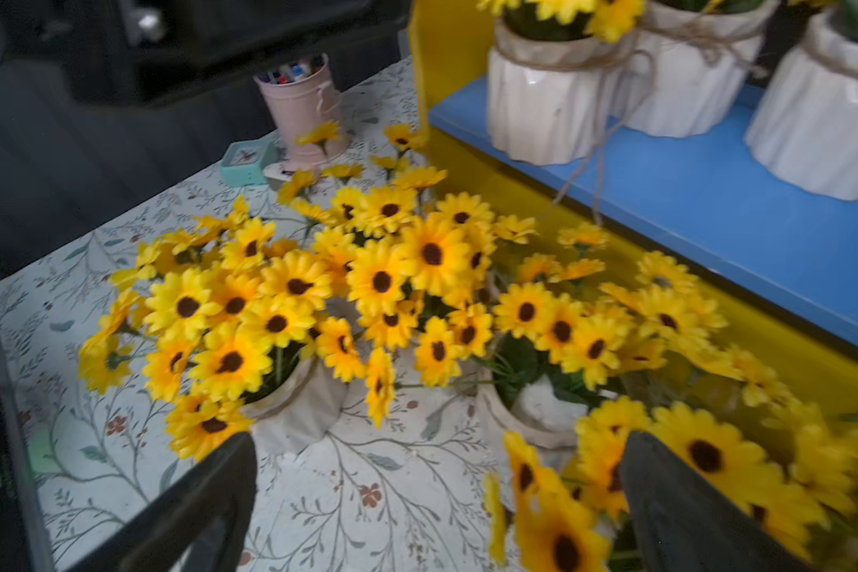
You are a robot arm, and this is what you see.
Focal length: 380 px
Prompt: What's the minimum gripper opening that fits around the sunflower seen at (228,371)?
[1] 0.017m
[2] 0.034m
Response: 2

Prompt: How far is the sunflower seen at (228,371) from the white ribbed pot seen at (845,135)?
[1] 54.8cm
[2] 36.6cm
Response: 2

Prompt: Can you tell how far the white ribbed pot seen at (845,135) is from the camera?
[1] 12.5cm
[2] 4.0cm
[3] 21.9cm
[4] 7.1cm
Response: 3

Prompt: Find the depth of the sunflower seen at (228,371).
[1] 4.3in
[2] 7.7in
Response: 2

